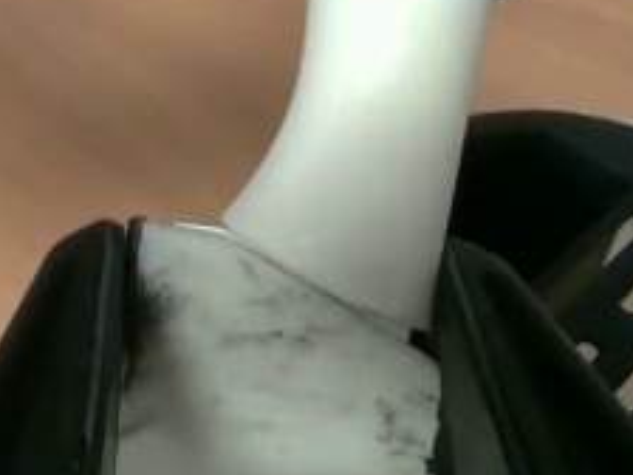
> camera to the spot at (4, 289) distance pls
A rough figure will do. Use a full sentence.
The spot at (4, 289) appears at a camera distance of 52 centimetres.
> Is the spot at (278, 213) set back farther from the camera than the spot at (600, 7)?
Nope.
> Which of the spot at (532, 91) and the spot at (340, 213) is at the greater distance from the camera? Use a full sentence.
Given the spot at (532, 91) and the spot at (340, 213), the farther one from the lens is the spot at (532, 91).
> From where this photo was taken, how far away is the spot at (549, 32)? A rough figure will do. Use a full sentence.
The range from the camera to the spot at (549, 32) is 68 centimetres.
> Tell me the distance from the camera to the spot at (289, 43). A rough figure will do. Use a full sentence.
In camera coordinates, the spot at (289, 43) has a depth of 69 centimetres.
